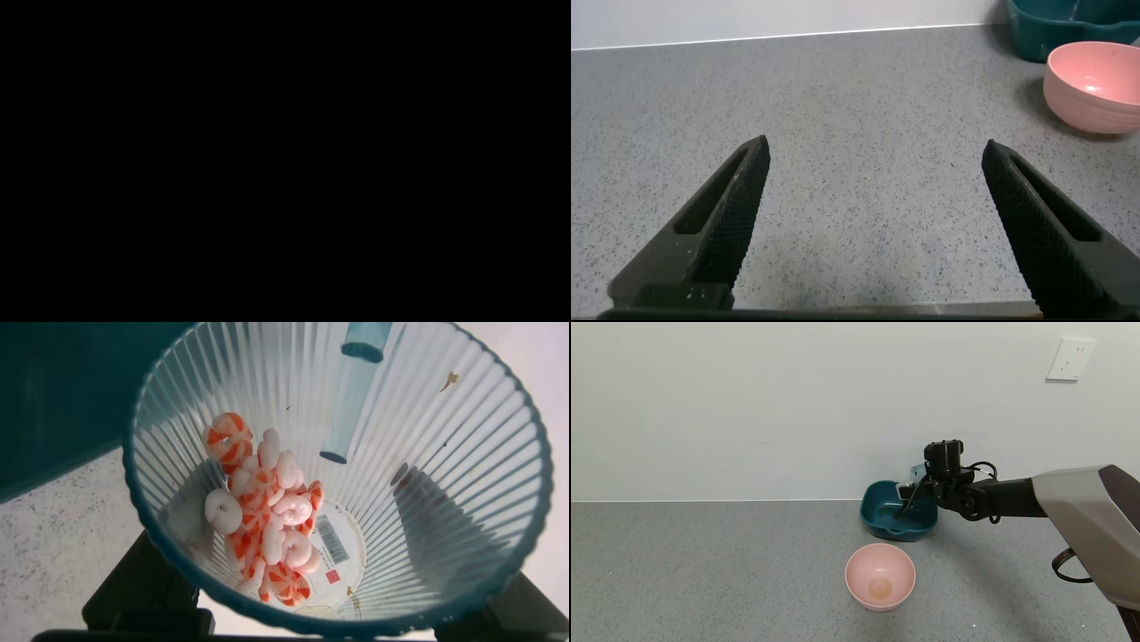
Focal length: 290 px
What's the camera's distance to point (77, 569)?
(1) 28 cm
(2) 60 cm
(1) 28 cm
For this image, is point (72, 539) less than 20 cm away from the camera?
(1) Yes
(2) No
(2) No
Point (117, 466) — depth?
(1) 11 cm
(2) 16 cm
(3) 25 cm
(3) 25 cm
